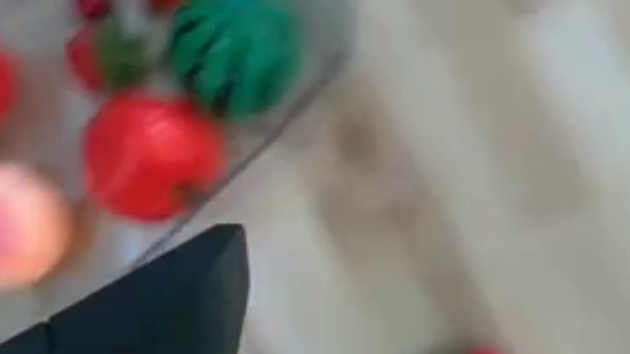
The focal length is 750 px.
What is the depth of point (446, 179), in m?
0.369
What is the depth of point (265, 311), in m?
0.351
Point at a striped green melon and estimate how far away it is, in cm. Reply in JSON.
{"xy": [231, 46], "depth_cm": 30.9}
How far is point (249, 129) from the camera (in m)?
0.365
